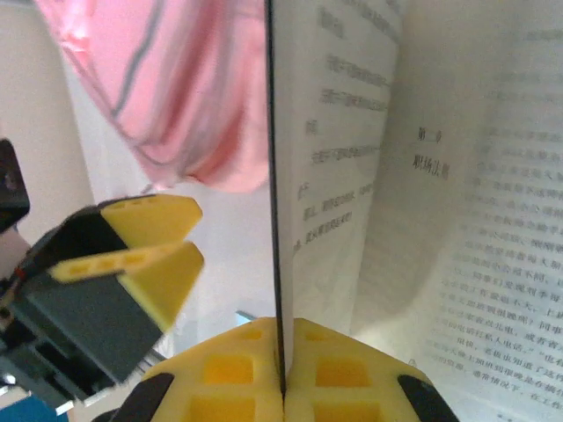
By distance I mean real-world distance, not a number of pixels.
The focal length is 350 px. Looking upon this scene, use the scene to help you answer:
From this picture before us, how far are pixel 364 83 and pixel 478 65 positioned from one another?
2.40 inches

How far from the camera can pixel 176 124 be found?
0.263 metres

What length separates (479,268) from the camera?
0.172 meters

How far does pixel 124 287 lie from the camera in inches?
5.64

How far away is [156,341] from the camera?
154 millimetres

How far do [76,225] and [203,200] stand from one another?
15.3cm

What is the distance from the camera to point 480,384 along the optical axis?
186 mm

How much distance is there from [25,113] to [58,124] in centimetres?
5.7

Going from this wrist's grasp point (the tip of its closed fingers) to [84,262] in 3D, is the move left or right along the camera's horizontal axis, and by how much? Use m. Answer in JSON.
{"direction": "left", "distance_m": 0.092}

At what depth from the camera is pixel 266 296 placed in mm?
320

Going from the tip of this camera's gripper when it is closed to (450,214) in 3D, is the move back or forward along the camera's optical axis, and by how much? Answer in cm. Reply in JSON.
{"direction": "forward", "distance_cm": 8.2}

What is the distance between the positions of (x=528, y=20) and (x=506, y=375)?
167 mm

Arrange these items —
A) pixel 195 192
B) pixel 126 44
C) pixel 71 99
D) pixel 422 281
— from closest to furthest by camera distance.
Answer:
pixel 422 281
pixel 126 44
pixel 195 192
pixel 71 99

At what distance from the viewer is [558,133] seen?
5.55 inches

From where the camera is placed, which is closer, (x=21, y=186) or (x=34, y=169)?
(x=21, y=186)

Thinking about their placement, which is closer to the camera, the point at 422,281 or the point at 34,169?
the point at 422,281

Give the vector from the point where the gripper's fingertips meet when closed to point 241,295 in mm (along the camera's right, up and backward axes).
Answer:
(-40, -53, -258)

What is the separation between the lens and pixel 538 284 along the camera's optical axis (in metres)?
0.156

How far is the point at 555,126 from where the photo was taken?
0.141 meters

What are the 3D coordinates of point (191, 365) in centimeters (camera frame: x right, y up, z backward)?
(-1.7, -3.0, -6.6)

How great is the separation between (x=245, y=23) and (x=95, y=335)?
0.160 meters

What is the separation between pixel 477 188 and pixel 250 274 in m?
0.219

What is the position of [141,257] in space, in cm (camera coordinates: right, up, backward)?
(-6.4, -2.1, -15.9)

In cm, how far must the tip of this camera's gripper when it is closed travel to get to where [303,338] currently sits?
1.5

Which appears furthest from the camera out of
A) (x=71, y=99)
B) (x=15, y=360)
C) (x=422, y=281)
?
(x=71, y=99)

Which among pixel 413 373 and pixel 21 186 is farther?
pixel 21 186

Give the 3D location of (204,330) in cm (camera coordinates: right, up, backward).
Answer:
(-9.5, -15.0, -43.4)
